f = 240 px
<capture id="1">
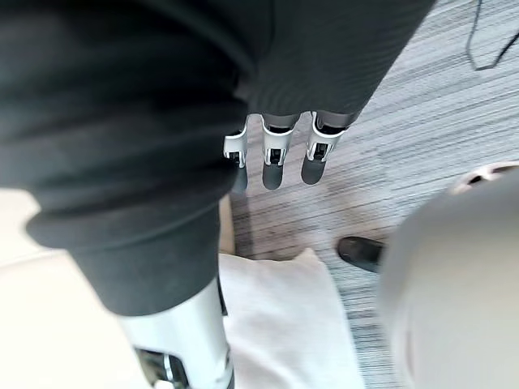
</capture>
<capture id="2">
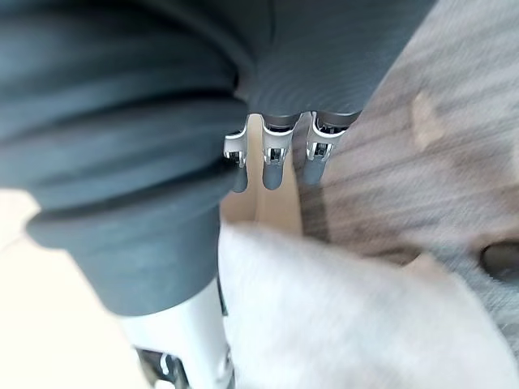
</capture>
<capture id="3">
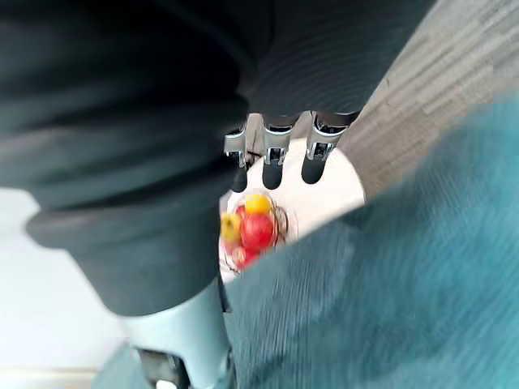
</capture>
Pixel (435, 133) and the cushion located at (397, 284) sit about 754 millimetres from each other.
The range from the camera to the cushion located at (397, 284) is 87 millimetres.
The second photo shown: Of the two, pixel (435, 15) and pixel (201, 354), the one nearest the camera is pixel (201, 354).
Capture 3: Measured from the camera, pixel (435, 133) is 658 millimetres away.
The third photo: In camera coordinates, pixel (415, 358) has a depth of 71 millimetres.
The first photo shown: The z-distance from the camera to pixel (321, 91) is 81 millimetres.
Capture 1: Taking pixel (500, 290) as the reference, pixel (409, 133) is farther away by 467 millimetres.
